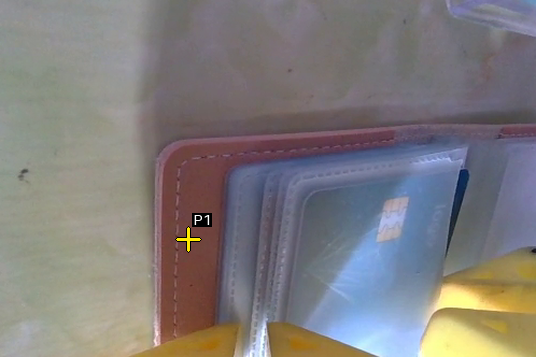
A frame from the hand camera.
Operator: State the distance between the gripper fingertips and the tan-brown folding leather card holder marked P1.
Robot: 0.026 meters.
